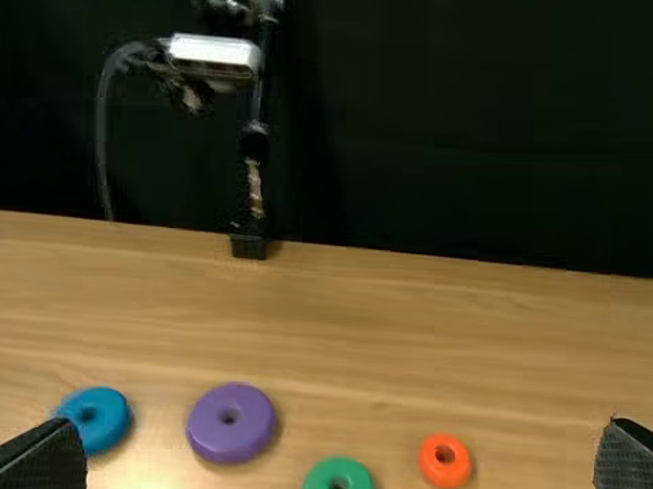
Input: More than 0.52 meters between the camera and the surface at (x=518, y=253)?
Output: Yes.
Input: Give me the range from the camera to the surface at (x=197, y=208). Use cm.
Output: 88.3 centimeters.
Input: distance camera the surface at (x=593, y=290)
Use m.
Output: 0.630 meters.
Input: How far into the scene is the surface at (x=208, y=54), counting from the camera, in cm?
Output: 48.9 centimeters.
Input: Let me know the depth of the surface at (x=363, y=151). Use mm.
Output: 765 millimeters.
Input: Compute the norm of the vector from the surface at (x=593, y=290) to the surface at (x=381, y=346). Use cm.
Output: 27.8 centimeters.
